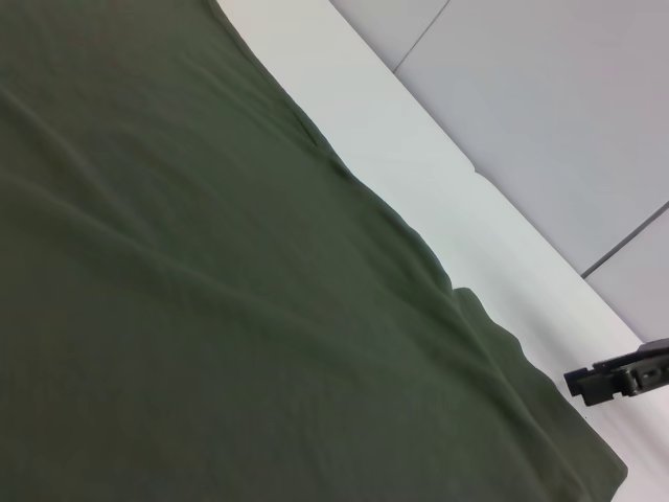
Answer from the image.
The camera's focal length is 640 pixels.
- Depth of the surface at (x=410, y=258) from the viewer?
A. 67.7 cm
B. 47.8 cm
C. 95.7 cm
D. 33.8 cm
- B
- Depth of the surface at (x=579, y=248) from the viewer?
A. 25.5 cm
B. 44.0 cm
C. 131.1 cm
D. 76.0 cm
- D
- Depth of the surface at (x=319, y=485) from the viewer?
A. 28.3 cm
B. 48.8 cm
- A
- Depth of the surface at (x=478, y=47) from the viewer?
A. 82.0 cm
B. 154.4 cm
- A
- Depth of the surface at (x=302, y=231) from the viewer?
A. 42.8 cm
B. 11.3 cm
C. 22.0 cm
- A
- Depth of the surface at (x=230, y=410) from the viewer?
A. 3.4 cm
B. 14.0 cm
C. 28.2 cm
D. 6.9 cm
- C
- Using depth, how far is the surface at (x=230, y=410) from the surface at (x=319, y=485)?
A. 9.4 cm
B. 5.1 cm
- B
